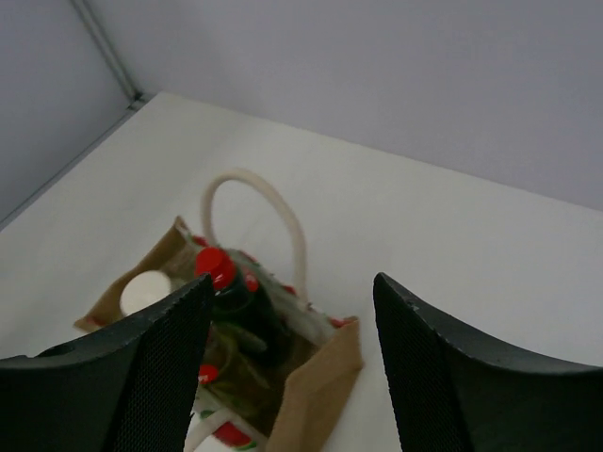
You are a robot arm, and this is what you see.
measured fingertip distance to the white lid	9.2 inches
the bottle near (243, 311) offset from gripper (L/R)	left 1.8 inches
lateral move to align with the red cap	left 2.5 inches
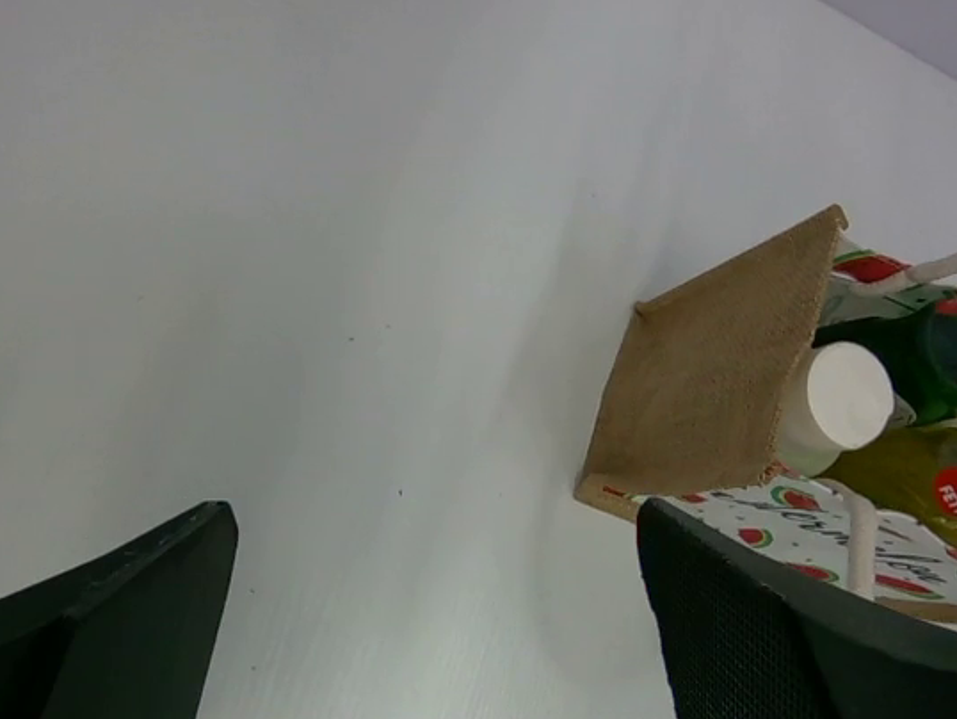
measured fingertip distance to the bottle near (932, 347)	11.8 inches
